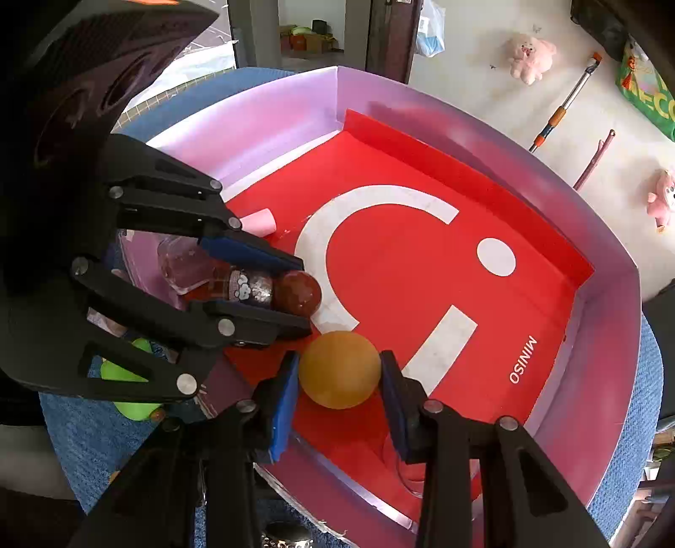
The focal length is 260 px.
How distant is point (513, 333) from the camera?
13.5 centimetres

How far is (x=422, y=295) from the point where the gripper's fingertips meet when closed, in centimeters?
6.3

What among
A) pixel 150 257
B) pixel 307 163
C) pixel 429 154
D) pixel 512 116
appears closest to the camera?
pixel 150 257

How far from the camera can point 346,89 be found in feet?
0.634

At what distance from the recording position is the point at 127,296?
6.5 cm

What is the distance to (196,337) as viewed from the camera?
0.080 meters

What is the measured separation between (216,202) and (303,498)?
0.157 m

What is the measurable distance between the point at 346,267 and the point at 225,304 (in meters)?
0.081

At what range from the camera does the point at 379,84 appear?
6.57 inches

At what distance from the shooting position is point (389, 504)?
0.314ft

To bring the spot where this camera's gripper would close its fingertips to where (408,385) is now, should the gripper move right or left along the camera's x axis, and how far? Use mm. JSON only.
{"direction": "right", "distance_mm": 25}

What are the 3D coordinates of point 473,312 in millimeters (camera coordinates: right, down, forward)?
(83, 12, 143)

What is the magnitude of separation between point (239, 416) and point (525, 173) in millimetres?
215

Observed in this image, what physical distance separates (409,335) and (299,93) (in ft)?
0.721

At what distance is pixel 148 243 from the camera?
5.75 inches

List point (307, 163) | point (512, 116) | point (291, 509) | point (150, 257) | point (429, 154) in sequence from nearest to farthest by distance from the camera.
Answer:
point (291, 509) < point (150, 257) < point (429, 154) < point (307, 163) < point (512, 116)

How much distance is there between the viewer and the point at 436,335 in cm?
13.7

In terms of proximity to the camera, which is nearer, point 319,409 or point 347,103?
point 319,409

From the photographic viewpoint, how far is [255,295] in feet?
0.381

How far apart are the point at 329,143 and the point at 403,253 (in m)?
0.135

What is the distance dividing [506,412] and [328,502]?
0.354 feet

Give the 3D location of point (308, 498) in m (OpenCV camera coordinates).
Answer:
(-0.015, 0.101, 0.097)

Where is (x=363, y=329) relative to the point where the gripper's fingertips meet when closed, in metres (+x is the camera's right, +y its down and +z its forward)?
(0.013, -0.016, 0.010)

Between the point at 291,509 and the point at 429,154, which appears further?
the point at 429,154

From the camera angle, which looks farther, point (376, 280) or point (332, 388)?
point (376, 280)

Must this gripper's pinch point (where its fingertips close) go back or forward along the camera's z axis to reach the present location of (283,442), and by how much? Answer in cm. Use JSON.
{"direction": "back", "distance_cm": 5.4}

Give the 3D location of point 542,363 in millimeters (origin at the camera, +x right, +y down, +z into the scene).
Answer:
(132, 46, 124)
